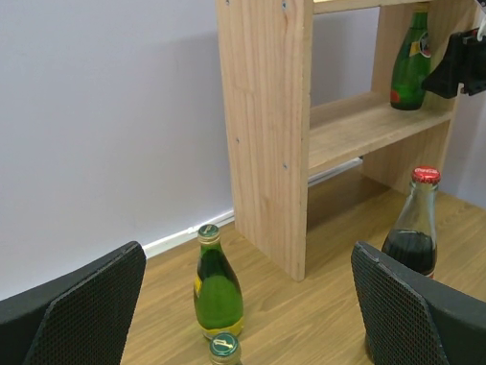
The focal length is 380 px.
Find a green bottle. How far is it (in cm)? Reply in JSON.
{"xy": [413, 63], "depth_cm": 68.7}
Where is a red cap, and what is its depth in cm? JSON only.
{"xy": [424, 174], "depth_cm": 37.1}
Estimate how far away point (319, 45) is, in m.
0.793
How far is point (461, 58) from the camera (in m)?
0.575
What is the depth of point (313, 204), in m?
0.853
